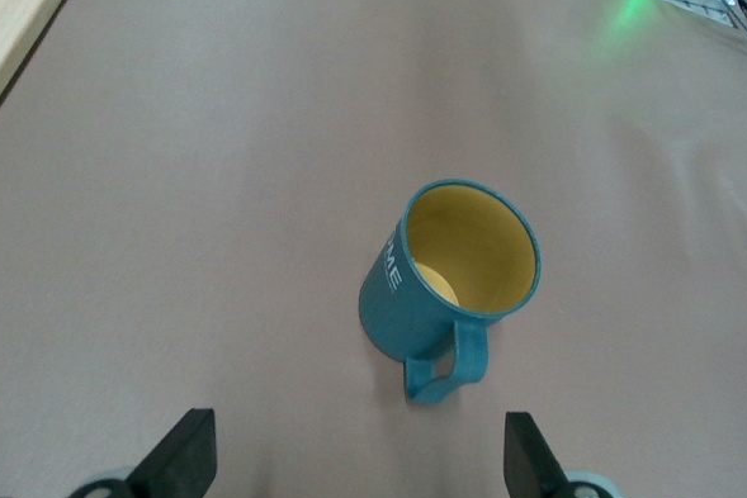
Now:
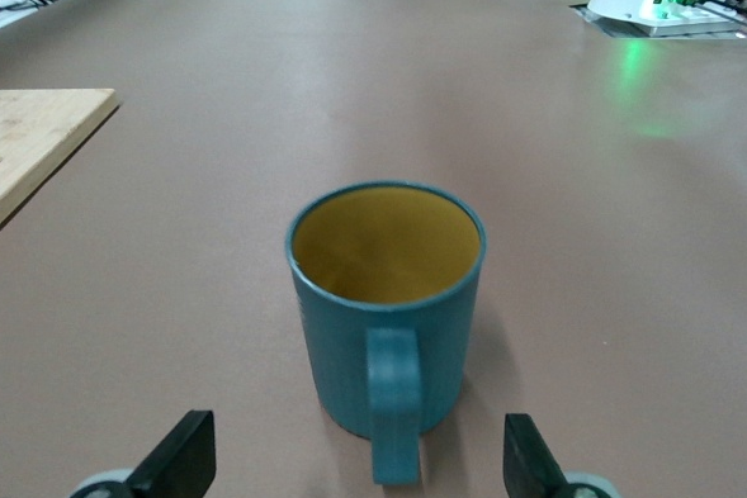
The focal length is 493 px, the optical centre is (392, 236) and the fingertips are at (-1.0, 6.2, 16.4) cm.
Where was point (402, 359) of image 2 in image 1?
[478, 349]
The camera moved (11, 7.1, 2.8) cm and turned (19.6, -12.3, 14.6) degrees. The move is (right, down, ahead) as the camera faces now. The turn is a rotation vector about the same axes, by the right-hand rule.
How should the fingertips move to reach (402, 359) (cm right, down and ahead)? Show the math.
In image 1: (478, 349)
Lens distortion: small
Without the rotation = (478, 349) rotated by (-19.6, 12.3, -14.6) degrees = (673, 517)
Shift in x = 673 - 402 = 271 px
Pixels from centre = 673 - 392 = 281 px
Depth = (focal length * move right - pixels from centre * move ahead) / shift = (493 * 11 - 281 * 2.8) / 271 = (5423 - 786.8) / 271 = 4636.2 / 271 = 17.1 cm
Right of the camera = (x - centre x) * depth / focal length = (402 - 392) * 17.1 / 493 = 0.3 cm
Down from the camera = (y - centre y) * depth / focal length = (359 - 236) * 17.1 / 493 = 4.3 cm
From the fingertips = (right, down, depth) - fingertips = (0.3, 4.3, 17.1) - (-1.0, 6.2, 16.4) = (1.3, -1.9, 0.7) cm
Is that point where the fingertips would close? no
